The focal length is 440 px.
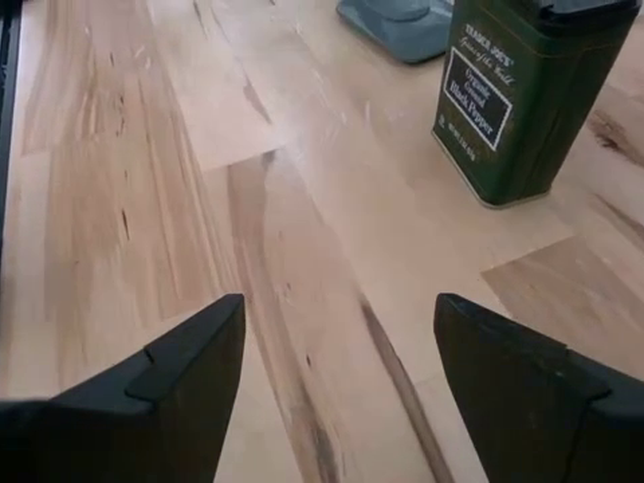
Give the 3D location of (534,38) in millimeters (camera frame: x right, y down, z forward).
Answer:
(64, -61, 131)

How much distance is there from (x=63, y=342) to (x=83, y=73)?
0.20m

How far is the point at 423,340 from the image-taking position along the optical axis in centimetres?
15.4

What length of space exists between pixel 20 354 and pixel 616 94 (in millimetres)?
296

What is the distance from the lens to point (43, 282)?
0.589 ft

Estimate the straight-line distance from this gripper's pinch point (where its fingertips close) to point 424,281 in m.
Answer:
0.07

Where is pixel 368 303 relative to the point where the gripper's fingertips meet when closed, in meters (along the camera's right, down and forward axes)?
(0.011, 0.005, 0.054)

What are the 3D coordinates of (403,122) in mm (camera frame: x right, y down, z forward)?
(41, -61, 223)

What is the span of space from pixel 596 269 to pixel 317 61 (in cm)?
18.7

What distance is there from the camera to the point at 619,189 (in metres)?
0.19

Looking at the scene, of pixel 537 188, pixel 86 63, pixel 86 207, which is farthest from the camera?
pixel 86 63

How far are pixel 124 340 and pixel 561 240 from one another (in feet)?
0.57

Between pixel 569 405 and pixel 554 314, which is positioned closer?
pixel 569 405

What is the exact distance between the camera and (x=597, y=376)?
6.7cm

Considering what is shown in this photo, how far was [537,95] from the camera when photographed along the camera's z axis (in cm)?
14.3

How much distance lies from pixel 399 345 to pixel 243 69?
0.643 ft

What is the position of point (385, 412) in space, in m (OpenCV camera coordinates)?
(0.020, 0.055, 0.140)

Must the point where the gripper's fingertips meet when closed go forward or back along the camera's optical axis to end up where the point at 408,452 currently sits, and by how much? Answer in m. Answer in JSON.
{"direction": "forward", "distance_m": 0.023}

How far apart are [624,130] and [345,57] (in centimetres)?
15.2

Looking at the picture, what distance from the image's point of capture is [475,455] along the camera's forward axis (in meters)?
0.13

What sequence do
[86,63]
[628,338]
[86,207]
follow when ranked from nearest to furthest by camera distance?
[628,338] < [86,207] < [86,63]

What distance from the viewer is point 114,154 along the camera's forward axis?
0.23 meters

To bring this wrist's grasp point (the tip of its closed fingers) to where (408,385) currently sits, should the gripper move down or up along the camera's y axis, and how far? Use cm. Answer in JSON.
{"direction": "down", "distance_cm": 3.0}

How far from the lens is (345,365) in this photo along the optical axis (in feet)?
0.49

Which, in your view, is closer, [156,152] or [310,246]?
[310,246]

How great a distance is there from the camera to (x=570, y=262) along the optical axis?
0.17 metres
